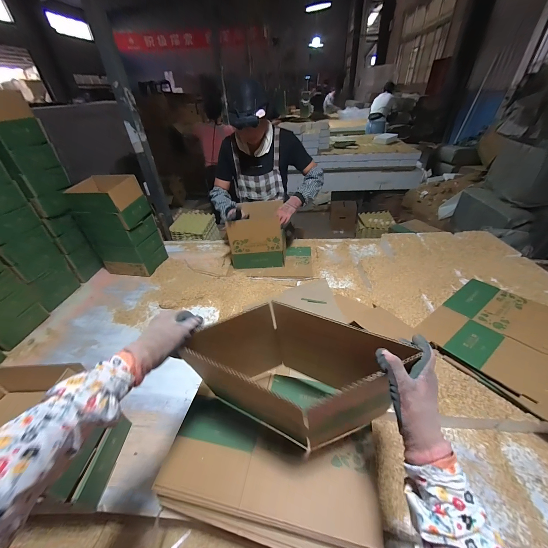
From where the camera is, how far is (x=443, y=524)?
25.0 centimetres

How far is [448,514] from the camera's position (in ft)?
0.821

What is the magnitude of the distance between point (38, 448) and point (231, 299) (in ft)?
2.623

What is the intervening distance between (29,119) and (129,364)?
123.0cm

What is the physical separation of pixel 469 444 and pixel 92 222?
1.584 meters

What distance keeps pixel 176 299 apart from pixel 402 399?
0.966 m

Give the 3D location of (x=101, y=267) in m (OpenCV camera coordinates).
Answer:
(-0.899, -0.034, 1.255)

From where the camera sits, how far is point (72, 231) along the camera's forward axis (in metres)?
1.112

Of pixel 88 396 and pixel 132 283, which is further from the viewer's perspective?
pixel 132 283

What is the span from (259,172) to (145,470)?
1.163 metres

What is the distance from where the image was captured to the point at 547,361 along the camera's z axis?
68.4 centimetres

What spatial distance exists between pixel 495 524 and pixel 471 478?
7.8 centimetres

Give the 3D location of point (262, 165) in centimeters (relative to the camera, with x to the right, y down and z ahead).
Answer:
(-5.4, -52.6, 116.5)

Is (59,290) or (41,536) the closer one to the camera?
(41,536)

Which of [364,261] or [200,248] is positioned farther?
[200,248]

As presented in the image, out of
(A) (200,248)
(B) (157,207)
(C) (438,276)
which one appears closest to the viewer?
(C) (438,276)

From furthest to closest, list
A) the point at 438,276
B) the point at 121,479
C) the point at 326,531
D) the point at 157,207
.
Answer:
the point at 157,207 > the point at 438,276 > the point at 121,479 > the point at 326,531

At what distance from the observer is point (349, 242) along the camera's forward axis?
1.411 m

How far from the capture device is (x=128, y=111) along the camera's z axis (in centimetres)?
152.8

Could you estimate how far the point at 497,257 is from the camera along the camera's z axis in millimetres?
1126

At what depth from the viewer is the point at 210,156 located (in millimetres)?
2311

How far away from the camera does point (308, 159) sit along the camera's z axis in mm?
1240

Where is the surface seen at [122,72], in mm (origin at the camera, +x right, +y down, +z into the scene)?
(-918, -1217, 1459)
